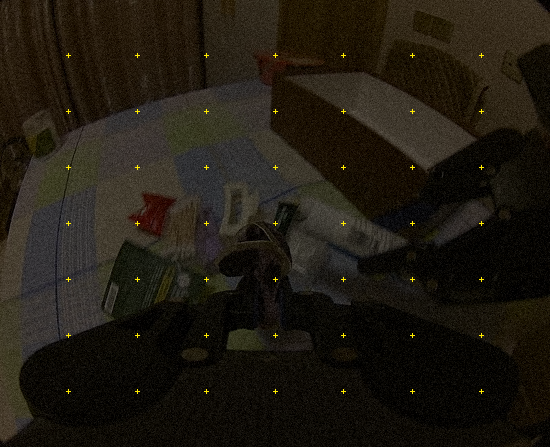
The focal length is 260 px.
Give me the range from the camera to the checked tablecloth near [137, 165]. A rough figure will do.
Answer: 39 centimetres
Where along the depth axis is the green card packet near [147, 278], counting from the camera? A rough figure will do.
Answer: 23 centimetres
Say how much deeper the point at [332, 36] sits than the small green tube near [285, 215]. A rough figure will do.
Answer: 43 centimetres
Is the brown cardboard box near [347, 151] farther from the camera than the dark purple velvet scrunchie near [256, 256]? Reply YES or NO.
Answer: YES
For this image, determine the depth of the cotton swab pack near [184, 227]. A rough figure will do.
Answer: 28 centimetres
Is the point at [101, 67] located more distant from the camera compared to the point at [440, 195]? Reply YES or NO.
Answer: YES
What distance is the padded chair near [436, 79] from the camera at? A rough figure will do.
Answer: 64 centimetres
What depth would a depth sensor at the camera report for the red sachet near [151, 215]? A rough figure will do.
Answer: 30 centimetres
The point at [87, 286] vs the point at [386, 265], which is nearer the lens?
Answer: The point at [386, 265]
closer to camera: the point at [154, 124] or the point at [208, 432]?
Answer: The point at [208, 432]
